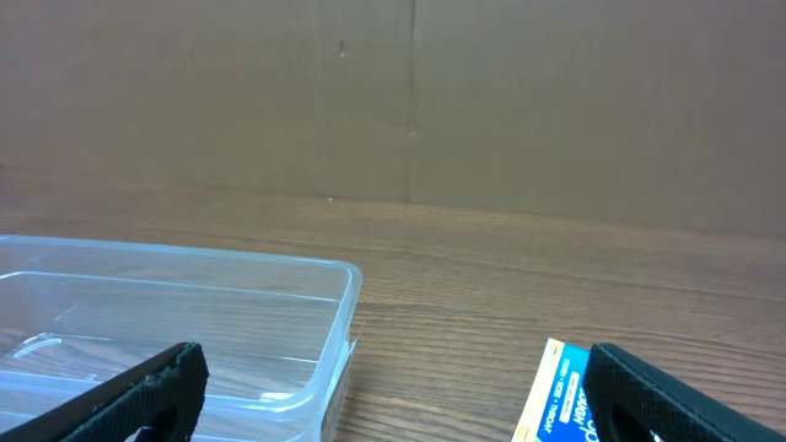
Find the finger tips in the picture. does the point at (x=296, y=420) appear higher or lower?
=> lower
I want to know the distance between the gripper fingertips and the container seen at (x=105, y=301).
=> approximately 35.3 centimeters
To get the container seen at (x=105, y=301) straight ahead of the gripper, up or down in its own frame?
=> down
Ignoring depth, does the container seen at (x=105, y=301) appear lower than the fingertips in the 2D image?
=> no
